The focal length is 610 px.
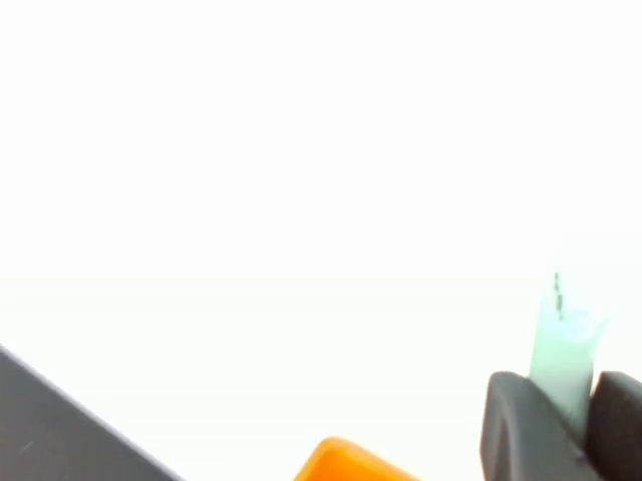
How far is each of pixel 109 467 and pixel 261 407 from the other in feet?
0.369

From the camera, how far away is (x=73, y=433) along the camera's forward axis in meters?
0.427

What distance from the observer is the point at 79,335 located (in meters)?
0.452

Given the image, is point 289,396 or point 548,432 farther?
point 289,396

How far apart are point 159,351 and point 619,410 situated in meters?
0.360

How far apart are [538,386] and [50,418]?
404 mm

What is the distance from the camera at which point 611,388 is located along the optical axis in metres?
0.110

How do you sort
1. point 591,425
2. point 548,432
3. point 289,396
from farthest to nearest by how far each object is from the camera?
point 289,396, point 591,425, point 548,432

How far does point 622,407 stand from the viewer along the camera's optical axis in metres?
0.104

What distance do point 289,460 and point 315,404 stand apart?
0.161 ft

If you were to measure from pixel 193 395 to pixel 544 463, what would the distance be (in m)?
0.360

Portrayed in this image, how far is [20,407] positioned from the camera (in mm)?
436

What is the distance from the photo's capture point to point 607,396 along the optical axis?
110mm

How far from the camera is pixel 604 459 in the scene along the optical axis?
0.362ft

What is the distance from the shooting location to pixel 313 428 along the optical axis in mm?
382

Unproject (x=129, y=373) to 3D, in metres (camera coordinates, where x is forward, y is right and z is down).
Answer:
(0.436, -0.135, 0.085)

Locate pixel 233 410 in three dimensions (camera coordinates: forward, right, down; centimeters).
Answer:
(40.4, -5.7, 10.4)

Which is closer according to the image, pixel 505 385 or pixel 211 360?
pixel 505 385

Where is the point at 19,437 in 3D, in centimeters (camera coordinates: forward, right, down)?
(41.5, -20.3, 12.5)

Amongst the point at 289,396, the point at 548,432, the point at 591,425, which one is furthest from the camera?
the point at 289,396

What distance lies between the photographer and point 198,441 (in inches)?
16.99

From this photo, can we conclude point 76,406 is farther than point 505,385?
Yes

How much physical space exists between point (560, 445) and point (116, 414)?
0.414m
